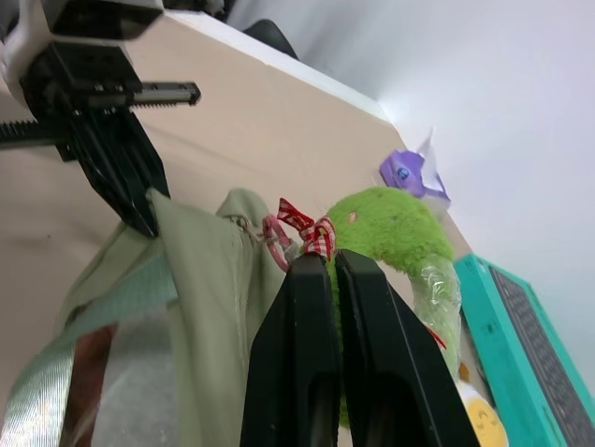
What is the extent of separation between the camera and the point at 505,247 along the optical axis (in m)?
0.695

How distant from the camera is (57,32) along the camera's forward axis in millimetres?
170

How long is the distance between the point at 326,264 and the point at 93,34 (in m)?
0.173

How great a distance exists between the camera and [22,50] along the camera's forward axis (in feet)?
0.558

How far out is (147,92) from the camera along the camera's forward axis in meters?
0.203

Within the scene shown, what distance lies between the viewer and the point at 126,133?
0.195 m

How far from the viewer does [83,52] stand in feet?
0.591

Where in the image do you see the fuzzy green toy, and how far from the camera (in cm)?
(394,230), 11.3 cm

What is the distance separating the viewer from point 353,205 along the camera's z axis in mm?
118

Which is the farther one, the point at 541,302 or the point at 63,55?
the point at 541,302

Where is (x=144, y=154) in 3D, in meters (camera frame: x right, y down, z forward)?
(-0.081, -0.037, 0.197)

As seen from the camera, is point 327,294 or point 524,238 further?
point 524,238

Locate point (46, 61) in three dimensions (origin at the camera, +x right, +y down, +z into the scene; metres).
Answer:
(-0.118, -0.076, 0.172)

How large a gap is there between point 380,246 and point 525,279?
2.198 ft

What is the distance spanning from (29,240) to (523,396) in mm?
518

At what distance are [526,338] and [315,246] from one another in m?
0.520

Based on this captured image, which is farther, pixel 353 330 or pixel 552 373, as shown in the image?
pixel 552 373

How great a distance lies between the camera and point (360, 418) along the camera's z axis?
0.066m
